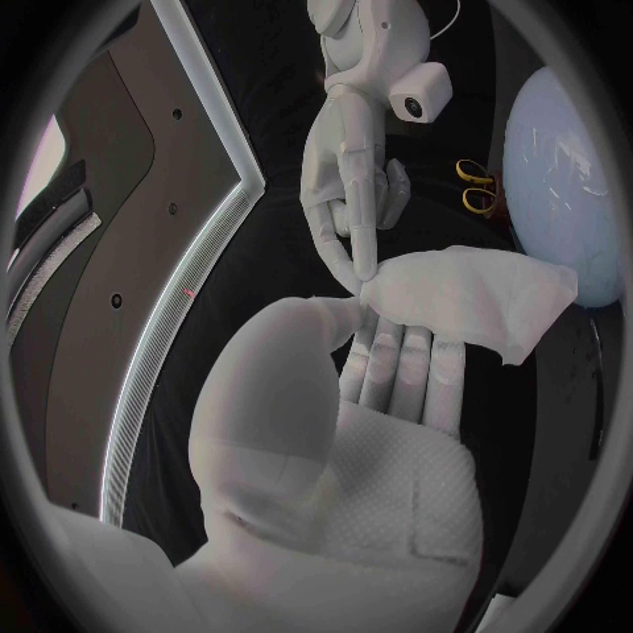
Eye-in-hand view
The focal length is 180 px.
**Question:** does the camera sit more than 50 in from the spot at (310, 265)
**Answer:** No

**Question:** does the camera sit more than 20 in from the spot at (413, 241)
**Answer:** Yes

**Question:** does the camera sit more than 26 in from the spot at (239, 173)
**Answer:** Yes

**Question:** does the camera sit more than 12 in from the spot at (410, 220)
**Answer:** Yes

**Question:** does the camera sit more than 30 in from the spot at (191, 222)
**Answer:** Yes

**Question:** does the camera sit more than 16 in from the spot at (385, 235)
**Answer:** Yes

